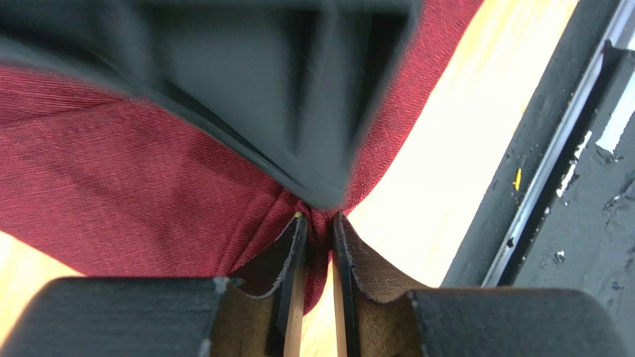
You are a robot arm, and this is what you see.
[INFO] point (593, 220) farther than point (182, 24) by: 12 cm
[INFO] point (615, 175) depth from viewpoint: 18 cm
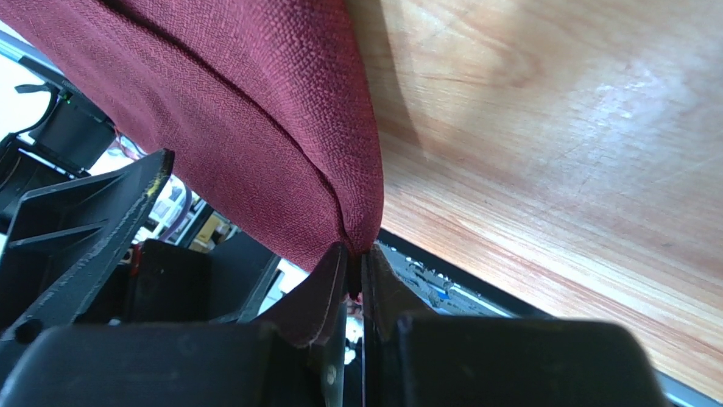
[INFO] point (20, 156) farther than point (139, 52) by: 21 cm
[INFO] point (708, 234) depth from viewpoint: 8 cm
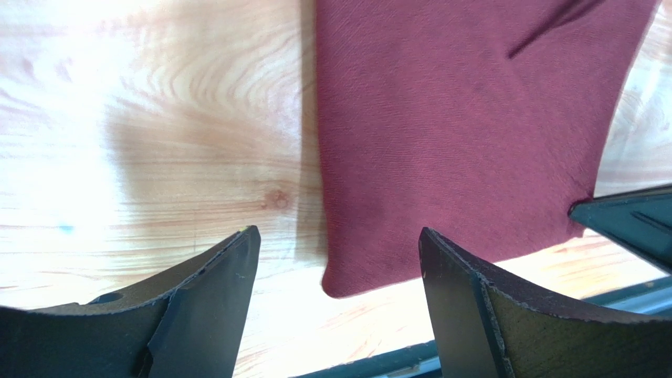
[INFO] point (58, 233) farther than point (231, 319) by: 3 cm
[INFO] point (647, 231) depth from viewpoint: 23 cm
